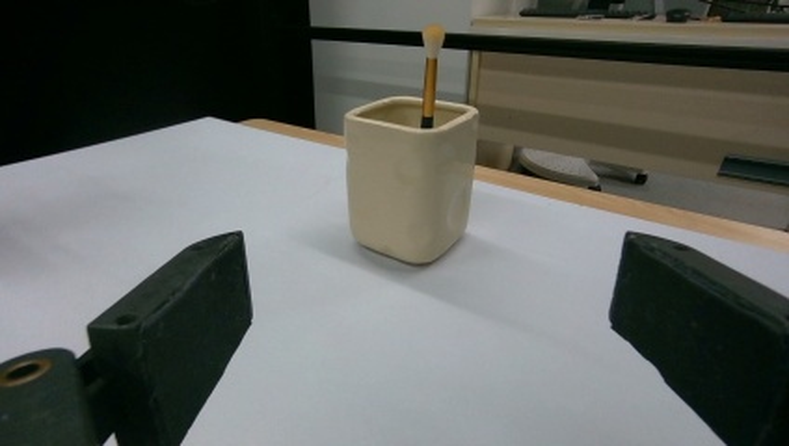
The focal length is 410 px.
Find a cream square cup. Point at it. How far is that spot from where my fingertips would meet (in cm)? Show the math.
Where the fingertips would meet: at (425, 246), depth ≈ 11.2 cm
Cream square cup: at (410, 171), depth ≈ 26.4 cm
Ahead = object depth − fingertip depth = 26.4 − 11.2 = 15.2 cm
Right of the fingertips ≈ 0.2 cm
Down from the fingertips ≈ -4.0 cm
Distance = √(ahead² + right² + down²) = √(15.2² + 0.2² + (-4.0)²) = 15.7 cm
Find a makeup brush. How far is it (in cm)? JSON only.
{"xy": [434, 32], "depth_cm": 22.2}
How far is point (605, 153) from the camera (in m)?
1.320
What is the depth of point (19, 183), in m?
0.446
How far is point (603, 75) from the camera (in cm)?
122.4
